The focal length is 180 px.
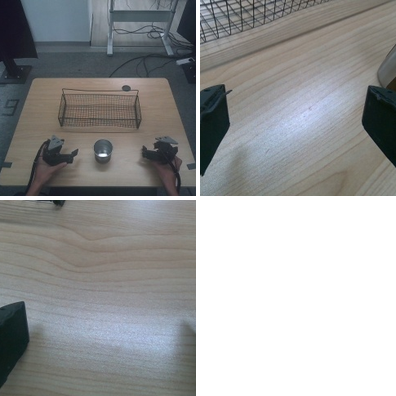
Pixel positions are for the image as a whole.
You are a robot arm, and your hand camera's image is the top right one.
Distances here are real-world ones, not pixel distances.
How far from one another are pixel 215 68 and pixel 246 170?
98 millimetres

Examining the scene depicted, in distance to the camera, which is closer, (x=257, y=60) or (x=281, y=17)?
(x=257, y=60)

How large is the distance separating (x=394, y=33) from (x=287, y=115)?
0.610ft

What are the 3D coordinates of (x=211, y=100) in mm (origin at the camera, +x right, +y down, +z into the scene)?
(-42, 1, 82)

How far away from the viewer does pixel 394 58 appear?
0.521 feet

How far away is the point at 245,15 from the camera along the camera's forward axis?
0.689ft

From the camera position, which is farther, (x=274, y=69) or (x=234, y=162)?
(x=274, y=69)

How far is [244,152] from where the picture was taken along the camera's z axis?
4.96 inches

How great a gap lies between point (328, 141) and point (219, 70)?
11.5 centimetres

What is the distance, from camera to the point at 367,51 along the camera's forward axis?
0.206m

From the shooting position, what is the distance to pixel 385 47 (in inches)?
8.50

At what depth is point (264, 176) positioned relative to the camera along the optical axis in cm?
12.0

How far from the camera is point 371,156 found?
14.0cm

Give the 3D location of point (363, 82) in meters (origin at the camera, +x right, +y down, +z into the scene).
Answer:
(0.064, -0.015, 0.180)

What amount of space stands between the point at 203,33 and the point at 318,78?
0.129 metres

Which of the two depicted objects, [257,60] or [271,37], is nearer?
[257,60]

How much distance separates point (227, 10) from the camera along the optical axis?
0.194 meters
